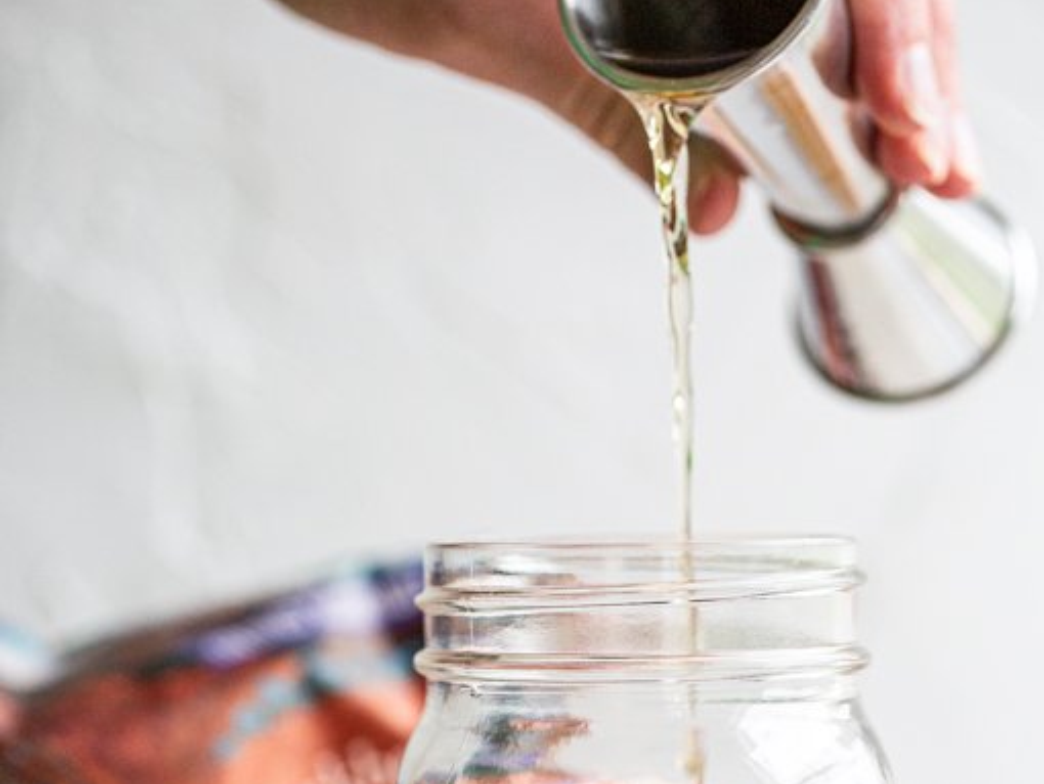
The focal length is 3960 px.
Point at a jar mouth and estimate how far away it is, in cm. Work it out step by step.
Position in the image: (629, 572)
Opposite edges: (428, 580), (854, 563)
Size in pixels = √((854 - 428)² + (580 - 563)²) = 426 px
Real size ≈ 6.6 cm
Distance = focal length · real size / size in pixels = 3960 · 6.6 / 426 = 61.4 cm
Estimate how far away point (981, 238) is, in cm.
73.2
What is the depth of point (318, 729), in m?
0.84
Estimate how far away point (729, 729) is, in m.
0.61
